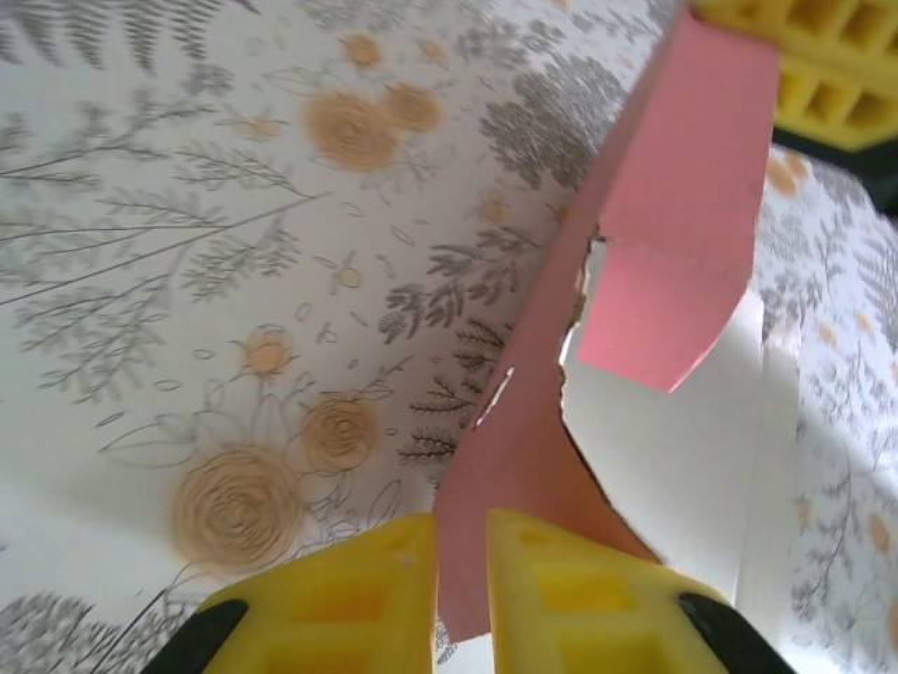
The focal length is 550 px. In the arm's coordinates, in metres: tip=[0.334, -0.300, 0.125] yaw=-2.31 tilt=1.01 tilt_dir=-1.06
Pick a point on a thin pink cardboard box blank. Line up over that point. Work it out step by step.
Thin pink cardboard box blank: at (675, 183)
Where the gripper would land: (318, 579)
Error right in the image ≈ 0.028 m
Error up in the image ≈ 0.061 m
Image right, in the arm's axes = (cos(yaw), sin(yaw)) = (cos(-2.31), sin(-2.31)) = (-0.674, -0.739)
Image up, in the arm's axes = (-sin(yaw), cos(yaw)) = (0.739, -0.674)
Move = error right × image right + error up × image up = 0.028 × (-0.674, -0.739) + 0.061 × (0.739, -0.674) = (0.026, -0.062) m
New position = tip + move = (0.334, -0.300) + (0.026, -0.062) = (0.360, -0.362) m
Distance to move = √(0.026² + (-0.062)²) = 0.067 m
Lined up already (within 0.02 m)? 0.067 ≥ 0.02, so no
